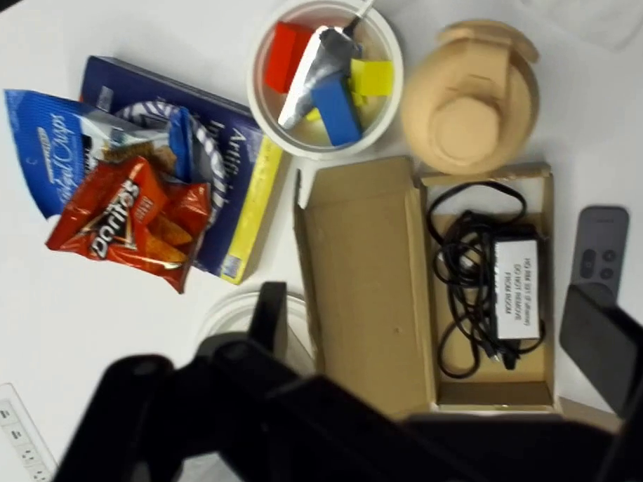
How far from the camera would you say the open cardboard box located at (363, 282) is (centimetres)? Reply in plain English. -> The z-distance from the camera to the open cardboard box located at (363, 282) is 51.8 centimetres.
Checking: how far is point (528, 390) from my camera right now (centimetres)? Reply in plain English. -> The range from the camera to point (528, 390) is 56.9 centimetres.
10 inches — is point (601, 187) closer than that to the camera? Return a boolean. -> False
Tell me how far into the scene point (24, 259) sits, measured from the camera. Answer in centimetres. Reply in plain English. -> The estimated depth of point (24, 259) from the camera is 72.0 centimetres.
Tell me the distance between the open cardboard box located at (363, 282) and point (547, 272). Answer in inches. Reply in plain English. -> The actual distance between the open cardboard box located at (363, 282) and point (547, 272) is close to 7.3 inches.
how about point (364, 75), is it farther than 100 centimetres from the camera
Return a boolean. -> False
